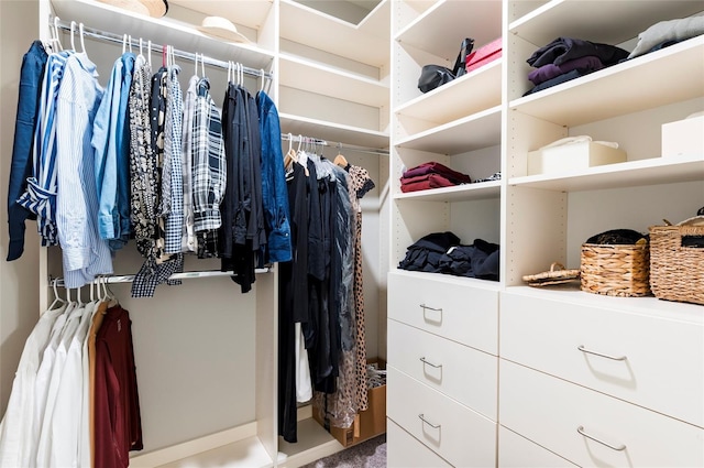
Is it the folded red clothing at (x=437, y=171) or the folded navy clothing at (x=574, y=52) that's farther from the camera? Answer: The folded red clothing.
What is the true 3D distance from the hanging clothes rod at (x=157, y=47) to the folded red clothing at (x=437, y=171)? Answer: About 1.26 meters.
If I drew a straight line from the garment on hanger at (x=23, y=144) to the cardboard box at (x=572, y=158), how long would it be? Answer: About 1.76 meters.
Estimate the camera's range to the wicker basket at (x=615, y=270). Answer: About 1.17 meters.
Determine whether the hanging clothes rod at (x=157, y=47) or the cardboard box at (x=572, y=158) is closer to the camera. Answer: The cardboard box.
how far away is the folded navy clothing at (x=574, y=52) from the spot at (x=98, y=399) Answer: About 1.93 meters.
The garment on hanger at (x=23, y=144) is how far from the camera? Answer: About 1.27 meters.
